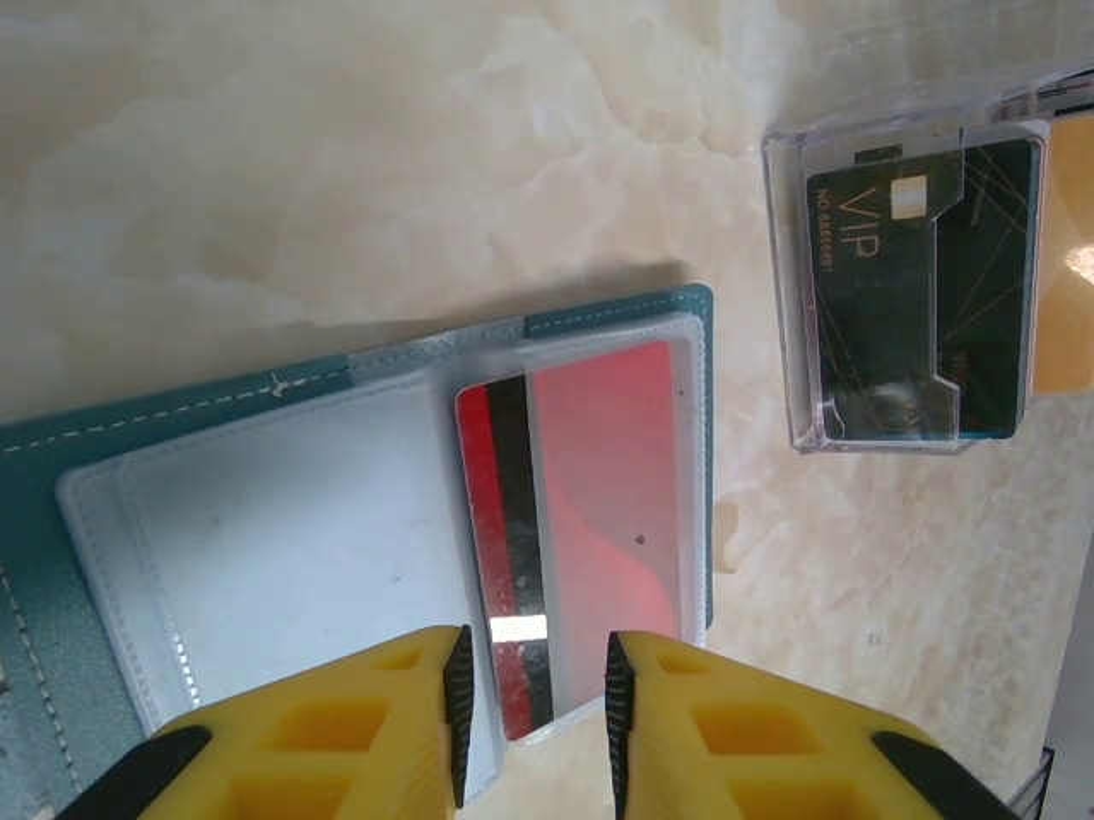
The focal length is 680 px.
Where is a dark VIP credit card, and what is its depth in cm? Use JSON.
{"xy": [920, 269], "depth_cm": 19.1}
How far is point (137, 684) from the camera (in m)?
0.10
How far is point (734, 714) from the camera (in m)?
0.07
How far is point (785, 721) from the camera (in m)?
0.07
